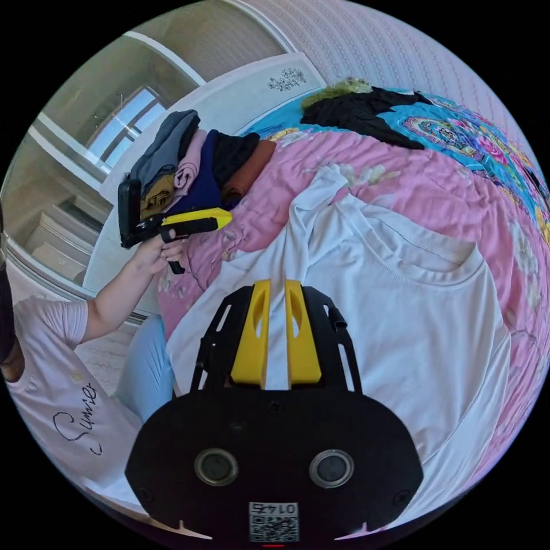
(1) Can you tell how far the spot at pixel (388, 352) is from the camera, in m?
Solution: 0.140m
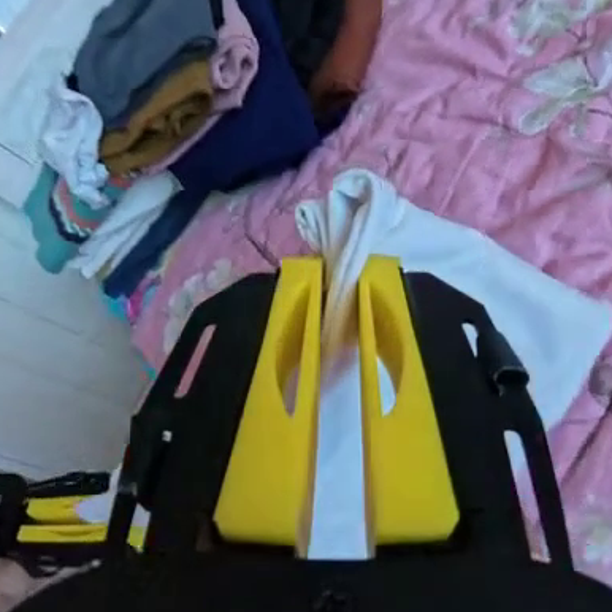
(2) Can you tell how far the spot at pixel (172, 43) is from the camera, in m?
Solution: 0.424m
